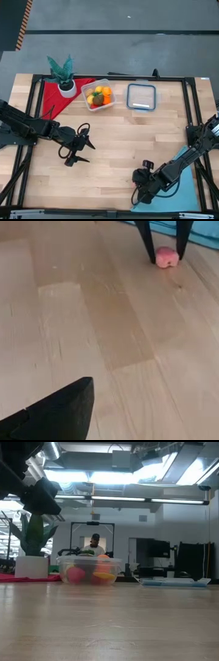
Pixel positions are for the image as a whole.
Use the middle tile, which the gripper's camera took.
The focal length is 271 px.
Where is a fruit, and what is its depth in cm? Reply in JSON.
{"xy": [166, 258], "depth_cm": 33.3}
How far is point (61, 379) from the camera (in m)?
0.237
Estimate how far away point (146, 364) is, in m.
0.252
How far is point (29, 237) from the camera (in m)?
0.359
